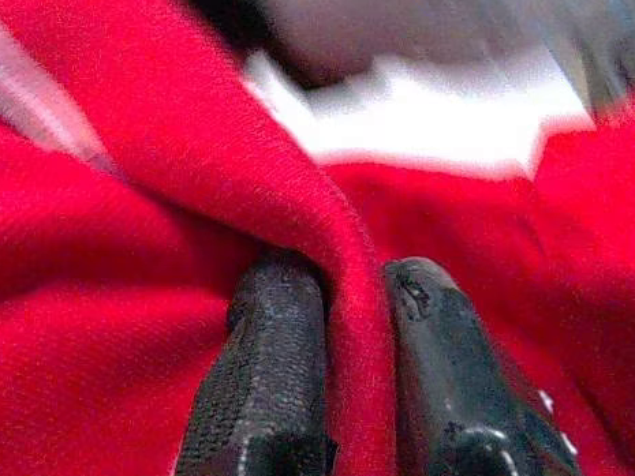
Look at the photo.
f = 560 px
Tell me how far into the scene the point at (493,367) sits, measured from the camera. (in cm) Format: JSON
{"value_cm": 6.4}
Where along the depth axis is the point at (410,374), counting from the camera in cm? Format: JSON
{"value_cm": 6.7}
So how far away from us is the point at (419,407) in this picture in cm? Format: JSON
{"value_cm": 6.3}
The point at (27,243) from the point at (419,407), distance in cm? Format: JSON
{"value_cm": 5.7}
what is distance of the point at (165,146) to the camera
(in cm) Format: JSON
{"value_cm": 8.3}
